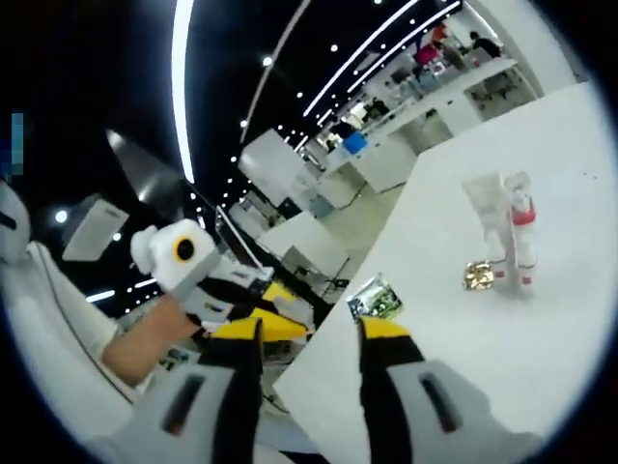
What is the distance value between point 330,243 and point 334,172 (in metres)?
1.94

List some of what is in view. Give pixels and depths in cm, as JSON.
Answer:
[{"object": "green-black packet", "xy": [375, 301], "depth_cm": 43.7}]

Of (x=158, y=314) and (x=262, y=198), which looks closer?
(x=158, y=314)

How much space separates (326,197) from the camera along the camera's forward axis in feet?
12.69

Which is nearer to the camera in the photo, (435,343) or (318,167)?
(435,343)

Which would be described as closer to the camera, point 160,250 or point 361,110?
point 160,250

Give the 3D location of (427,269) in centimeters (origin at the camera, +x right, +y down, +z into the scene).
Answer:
(25.5, 8.7, 38.2)

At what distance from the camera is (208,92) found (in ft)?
6.87

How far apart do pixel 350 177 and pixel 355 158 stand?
104.3 cm

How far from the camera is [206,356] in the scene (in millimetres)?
65

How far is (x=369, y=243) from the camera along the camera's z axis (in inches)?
87.38

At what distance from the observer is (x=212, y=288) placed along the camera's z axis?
0.628ft

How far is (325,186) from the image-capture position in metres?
3.71

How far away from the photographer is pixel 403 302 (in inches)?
14.55

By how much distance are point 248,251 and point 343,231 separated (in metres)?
2.59

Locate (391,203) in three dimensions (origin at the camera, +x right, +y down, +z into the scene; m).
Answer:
(1.067, -0.340, 2.499)

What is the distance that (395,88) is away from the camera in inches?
158.47

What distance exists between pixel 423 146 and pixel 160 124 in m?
3.83
